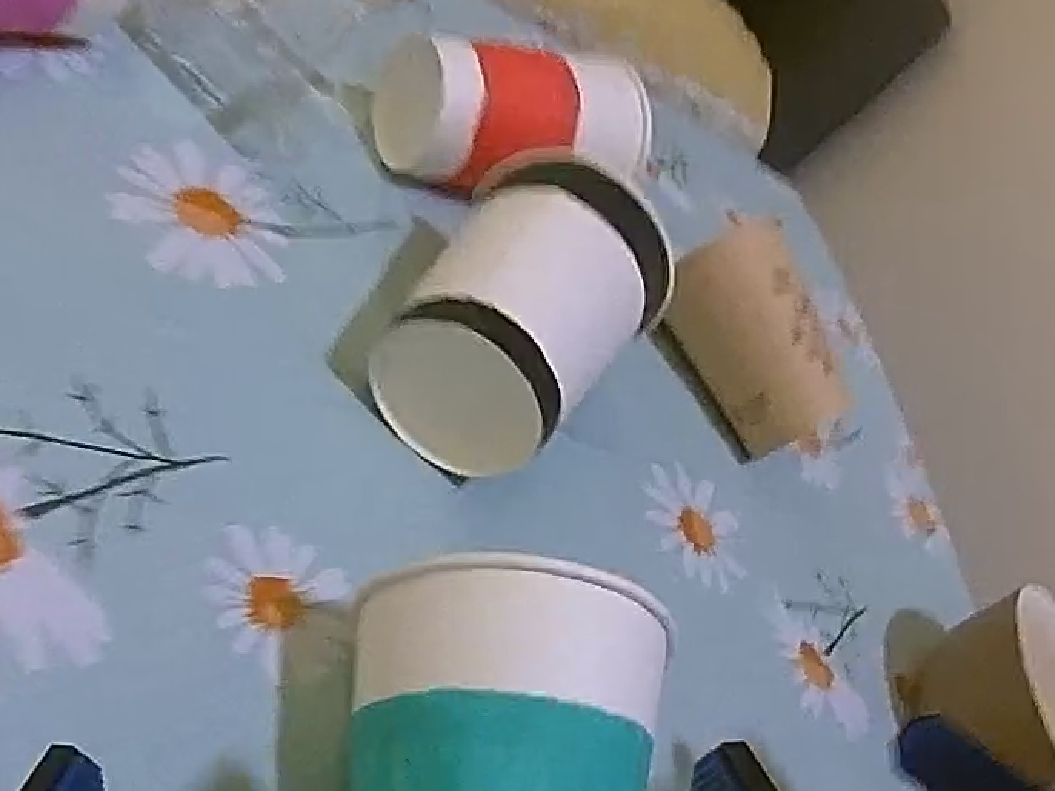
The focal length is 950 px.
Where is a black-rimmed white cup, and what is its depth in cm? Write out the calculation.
Pixel: (555, 273)
Opposite edges: (437, 259), (601, 373)
Span in pixels = √((601 - 437)² + (373 - 259)²) = 200 px
Physical span ≈ 5.7 cm
Distance = focal length · physical span / span in pixels = 950 · 5.7 / 200 = 27.1 cm
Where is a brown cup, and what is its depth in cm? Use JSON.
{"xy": [745, 320], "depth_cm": 35.7}
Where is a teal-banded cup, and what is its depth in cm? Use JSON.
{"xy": [505, 676], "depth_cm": 17.8}
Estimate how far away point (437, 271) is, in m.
0.267
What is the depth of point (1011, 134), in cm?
74.5
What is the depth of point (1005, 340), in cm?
74.4
